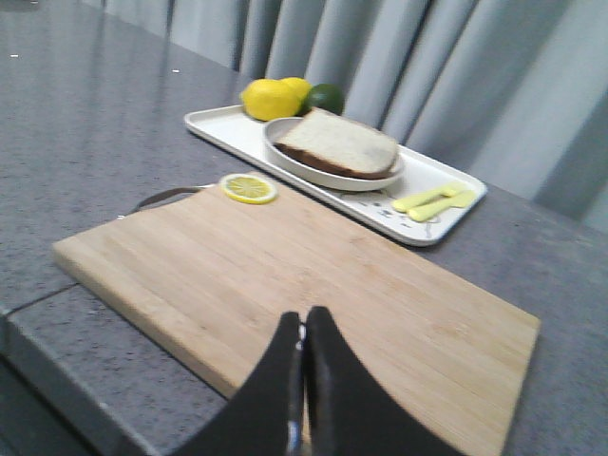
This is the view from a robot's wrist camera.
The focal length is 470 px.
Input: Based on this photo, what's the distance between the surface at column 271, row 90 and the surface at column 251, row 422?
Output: Roughly 26 inches.
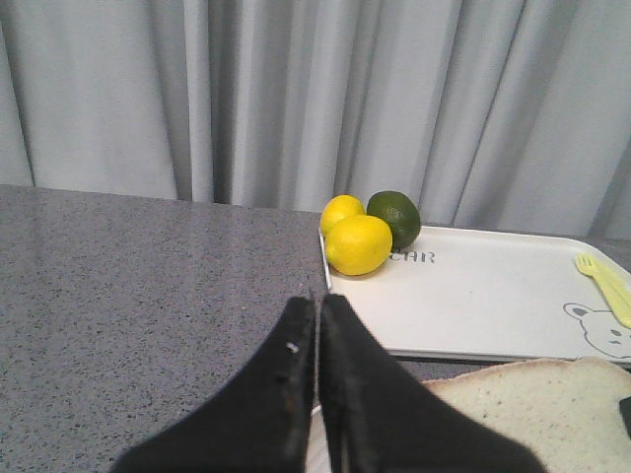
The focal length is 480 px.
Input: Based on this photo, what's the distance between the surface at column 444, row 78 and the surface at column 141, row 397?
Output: Roughly 20 inches.
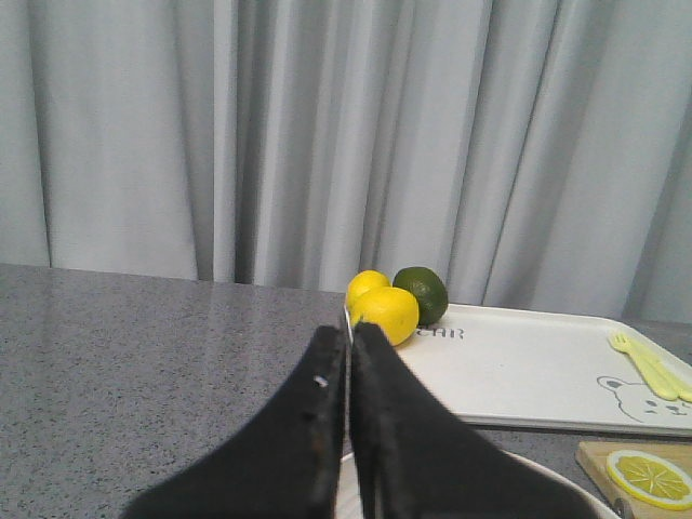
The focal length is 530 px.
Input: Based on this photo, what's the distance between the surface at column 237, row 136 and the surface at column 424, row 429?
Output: Roughly 26 inches.
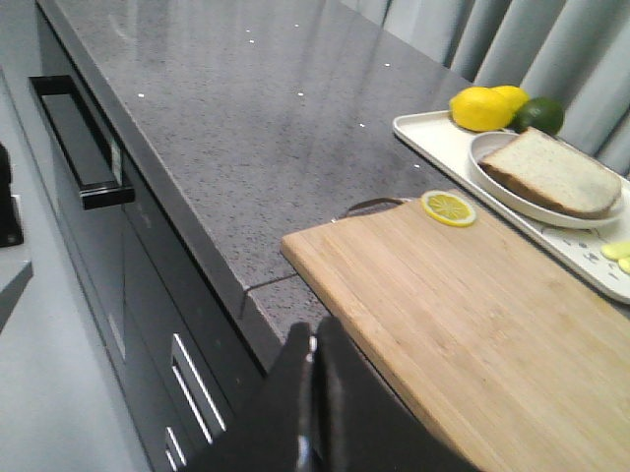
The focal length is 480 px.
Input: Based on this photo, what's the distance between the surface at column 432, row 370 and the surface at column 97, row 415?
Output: Roughly 40 inches.
